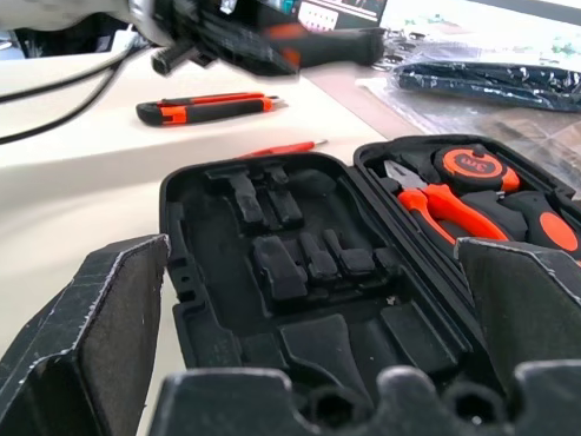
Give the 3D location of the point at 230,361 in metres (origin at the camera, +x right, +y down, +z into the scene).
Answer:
(-0.028, 0.068, 0.219)

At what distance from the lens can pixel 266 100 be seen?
1.668 ft

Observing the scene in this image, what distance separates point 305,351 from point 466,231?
0.479 feet

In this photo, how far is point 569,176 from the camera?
14.88 inches

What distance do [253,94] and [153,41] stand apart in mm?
211

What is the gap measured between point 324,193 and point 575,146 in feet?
0.748

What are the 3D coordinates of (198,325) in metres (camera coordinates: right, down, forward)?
(-0.046, 0.054, 0.231)

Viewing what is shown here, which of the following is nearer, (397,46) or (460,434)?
(460,434)

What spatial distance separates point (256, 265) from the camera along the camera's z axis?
0.923 feet

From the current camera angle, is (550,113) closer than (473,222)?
No

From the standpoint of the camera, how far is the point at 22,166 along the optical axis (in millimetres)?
394

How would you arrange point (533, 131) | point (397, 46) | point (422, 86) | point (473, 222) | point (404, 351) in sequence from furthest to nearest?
point (397, 46) → point (422, 86) → point (533, 131) → point (473, 222) → point (404, 351)

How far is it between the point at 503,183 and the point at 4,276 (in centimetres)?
35.4

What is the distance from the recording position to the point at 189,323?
0.758 feet

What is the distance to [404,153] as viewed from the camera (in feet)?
1.285

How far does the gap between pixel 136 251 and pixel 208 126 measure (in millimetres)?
414

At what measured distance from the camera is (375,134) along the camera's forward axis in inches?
18.66

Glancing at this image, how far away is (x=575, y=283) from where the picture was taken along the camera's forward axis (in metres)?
0.067

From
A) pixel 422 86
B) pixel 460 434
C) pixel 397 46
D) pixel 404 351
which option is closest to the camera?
pixel 460 434

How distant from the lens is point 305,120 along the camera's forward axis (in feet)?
1.651

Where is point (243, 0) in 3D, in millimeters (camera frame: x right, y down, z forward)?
(-28, -130, 284)

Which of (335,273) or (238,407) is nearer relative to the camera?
(238,407)

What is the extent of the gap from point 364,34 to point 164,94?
0.309 meters
